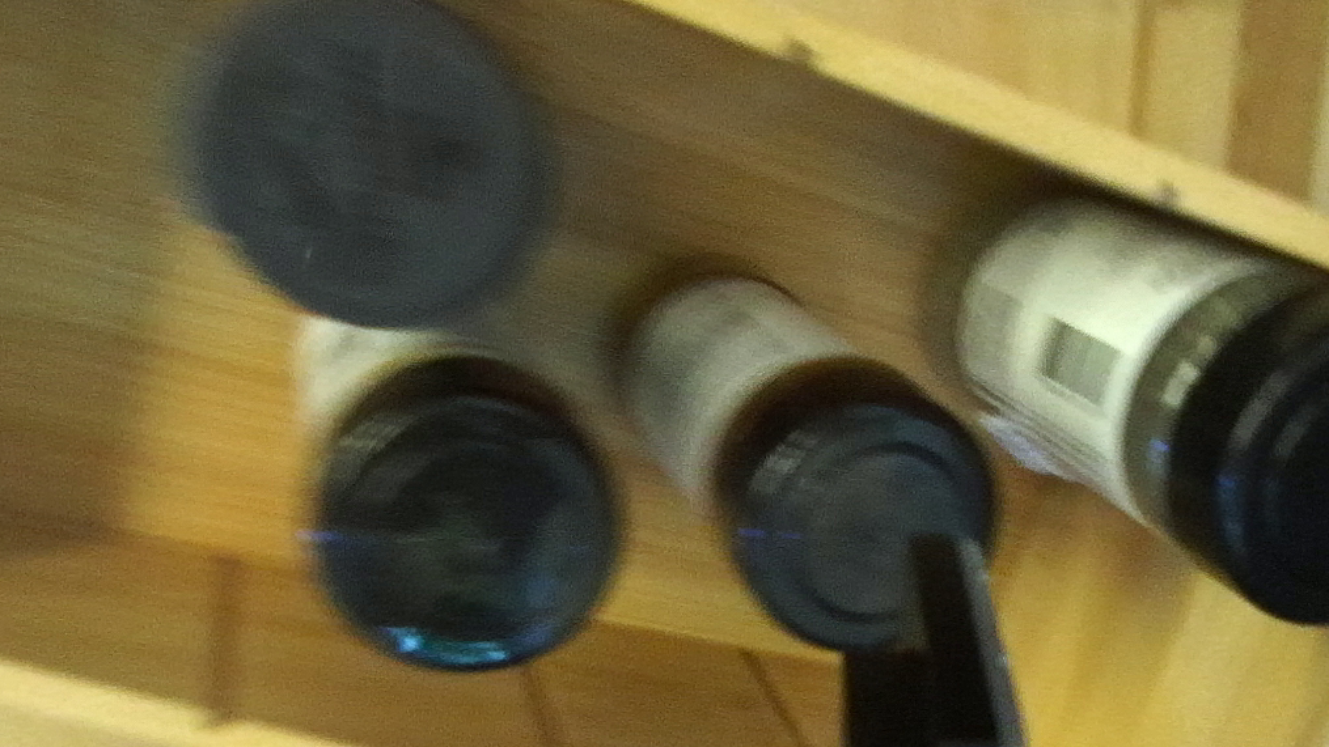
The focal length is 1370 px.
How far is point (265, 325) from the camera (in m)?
0.278
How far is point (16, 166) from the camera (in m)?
0.252
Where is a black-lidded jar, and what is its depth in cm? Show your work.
Position in the image: (462, 522)
Edge pixels: (315, 499), (607, 481)
Size in the image = sqrt((607 - 315)^2 + (499 - 481)^2) = 293 px
Actual size ≈ 4.0 cm
Distance = focal length * actual size / size in the image = 1370 * 4.0 / 293 = 18.7 cm
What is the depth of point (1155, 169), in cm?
21.7
